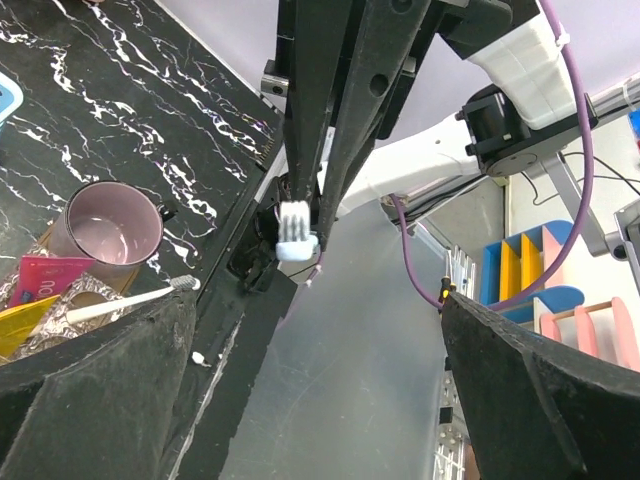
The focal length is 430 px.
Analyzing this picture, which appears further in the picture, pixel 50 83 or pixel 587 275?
pixel 587 275

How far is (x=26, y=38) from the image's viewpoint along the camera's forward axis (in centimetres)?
53.3

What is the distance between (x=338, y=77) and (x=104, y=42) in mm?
561

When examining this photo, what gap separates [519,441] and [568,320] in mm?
2514

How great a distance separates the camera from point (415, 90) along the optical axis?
2.496ft

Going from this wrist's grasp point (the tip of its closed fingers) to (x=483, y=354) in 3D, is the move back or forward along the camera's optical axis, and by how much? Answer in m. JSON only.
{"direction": "back", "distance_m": 0.042}

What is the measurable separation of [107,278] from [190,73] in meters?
0.416

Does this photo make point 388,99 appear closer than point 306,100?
No

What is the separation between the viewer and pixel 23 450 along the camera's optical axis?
63 millimetres

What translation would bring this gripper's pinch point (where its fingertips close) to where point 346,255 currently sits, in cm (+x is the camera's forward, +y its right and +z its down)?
(63.4, 4.9, 0.9)

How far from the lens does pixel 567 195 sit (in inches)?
29.41

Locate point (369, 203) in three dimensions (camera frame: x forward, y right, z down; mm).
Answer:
(887, 102, -74)

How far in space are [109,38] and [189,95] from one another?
0.129 m

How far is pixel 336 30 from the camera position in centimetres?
17.3

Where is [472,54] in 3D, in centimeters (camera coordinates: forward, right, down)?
(29.1, 10.3, -12.5)

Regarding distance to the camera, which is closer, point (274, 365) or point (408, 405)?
point (274, 365)

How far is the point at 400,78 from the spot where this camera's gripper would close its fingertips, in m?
0.118

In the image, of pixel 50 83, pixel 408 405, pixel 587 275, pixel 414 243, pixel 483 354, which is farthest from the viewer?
pixel 587 275

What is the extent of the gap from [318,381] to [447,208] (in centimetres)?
227.1

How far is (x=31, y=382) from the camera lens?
67 millimetres

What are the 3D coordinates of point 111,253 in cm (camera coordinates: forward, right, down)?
(47.8, -23.0, 1.5)

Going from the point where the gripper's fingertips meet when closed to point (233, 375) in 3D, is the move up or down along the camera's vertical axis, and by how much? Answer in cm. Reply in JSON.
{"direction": "down", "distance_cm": 15.5}

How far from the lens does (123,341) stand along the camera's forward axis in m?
0.094

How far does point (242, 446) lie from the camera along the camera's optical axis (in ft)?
1.734

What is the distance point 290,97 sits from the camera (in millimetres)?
190

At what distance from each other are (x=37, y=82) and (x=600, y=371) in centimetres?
63.2

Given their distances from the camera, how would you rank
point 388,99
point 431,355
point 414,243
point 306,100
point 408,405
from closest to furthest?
point 306,100 → point 388,99 → point 408,405 → point 431,355 → point 414,243
